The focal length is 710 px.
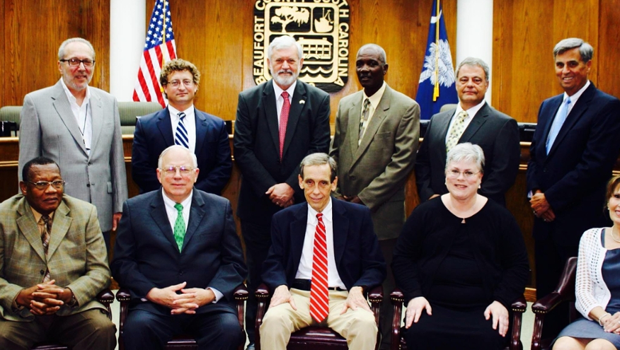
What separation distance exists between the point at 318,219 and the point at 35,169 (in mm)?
1309

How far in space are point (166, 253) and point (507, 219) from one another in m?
1.59

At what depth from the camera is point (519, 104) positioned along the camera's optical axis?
809cm

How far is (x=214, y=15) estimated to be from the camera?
824cm

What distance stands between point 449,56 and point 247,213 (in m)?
4.40

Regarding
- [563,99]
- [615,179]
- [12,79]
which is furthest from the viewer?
[12,79]

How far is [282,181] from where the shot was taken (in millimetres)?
3902

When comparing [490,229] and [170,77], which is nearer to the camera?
[490,229]

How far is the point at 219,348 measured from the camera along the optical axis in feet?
10.1

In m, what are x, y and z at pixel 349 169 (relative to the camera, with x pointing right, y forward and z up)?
(0.22, 3.89, 0.03)

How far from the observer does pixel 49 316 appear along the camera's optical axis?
10.4ft

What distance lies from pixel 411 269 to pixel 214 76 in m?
5.49

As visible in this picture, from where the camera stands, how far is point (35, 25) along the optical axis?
26.3 feet

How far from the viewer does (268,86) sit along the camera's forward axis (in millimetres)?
3947

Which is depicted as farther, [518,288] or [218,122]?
[218,122]

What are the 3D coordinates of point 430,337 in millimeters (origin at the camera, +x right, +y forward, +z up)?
(531, 3092, -716)

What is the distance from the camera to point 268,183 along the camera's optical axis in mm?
3814

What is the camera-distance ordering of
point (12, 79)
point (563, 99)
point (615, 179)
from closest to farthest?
1. point (615, 179)
2. point (563, 99)
3. point (12, 79)

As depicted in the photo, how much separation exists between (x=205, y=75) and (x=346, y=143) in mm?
4716

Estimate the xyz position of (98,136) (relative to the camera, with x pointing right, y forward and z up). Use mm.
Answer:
(-1119, 3760, 205)

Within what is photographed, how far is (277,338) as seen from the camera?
311 cm

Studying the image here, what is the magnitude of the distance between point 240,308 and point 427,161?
4.47ft
